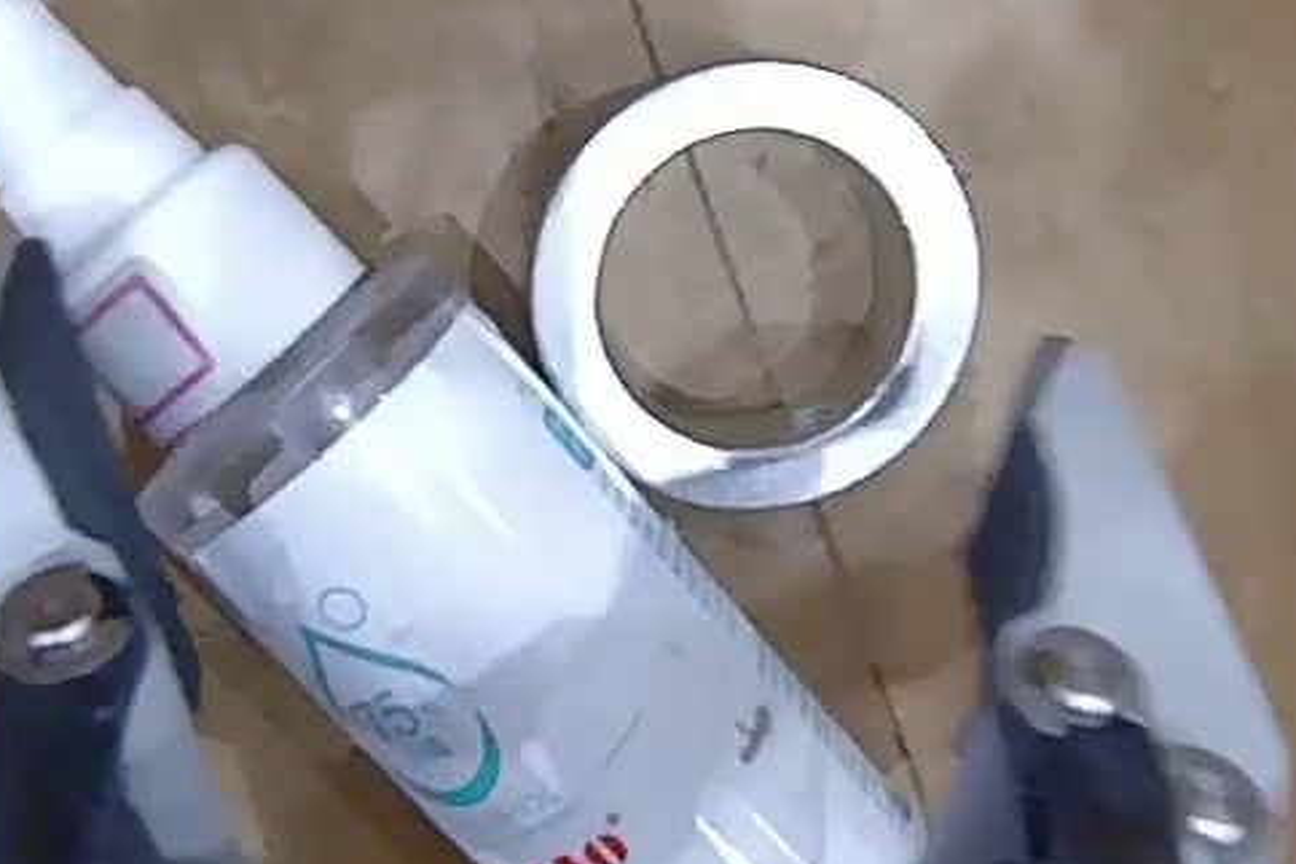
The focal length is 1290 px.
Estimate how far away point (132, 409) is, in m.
0.121
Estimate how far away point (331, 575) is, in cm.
11.5
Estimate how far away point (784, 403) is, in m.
0.156
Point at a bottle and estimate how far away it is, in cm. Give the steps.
Pixel: (374, 481)
Endpoints: (263, 641), (551, 396)
Size in pixels = sqrt((551 - 263)^2 + (641 - 396)^2) = 378 px
Actual size: about 3.5 cm
Distance from the camera = focal length * actual size / size in pixels = 1290 * 3.5 / 378 = 11.9 cm
